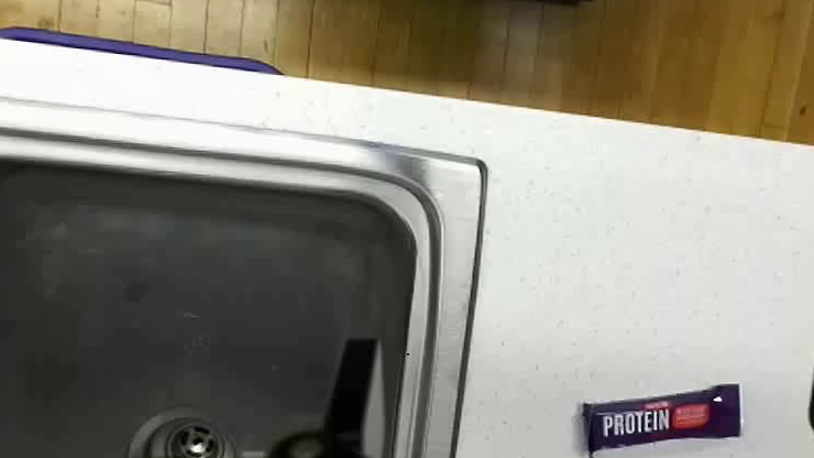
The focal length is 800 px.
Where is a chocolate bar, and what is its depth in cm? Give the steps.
Location: (664, 421)
Edge pixels: (582, 431), (739, 410)
Size in the image = sqrt((739 - 582)^2 + (431 - 410)^2) = 158 px
Real size ≈ 14.0 cm
Distance from the camera = focal length * real size / size in the image = 800 * 14.0 / 158 = 70.9 cm
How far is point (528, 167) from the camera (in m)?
0.63
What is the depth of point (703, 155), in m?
0.65
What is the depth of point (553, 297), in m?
0.65
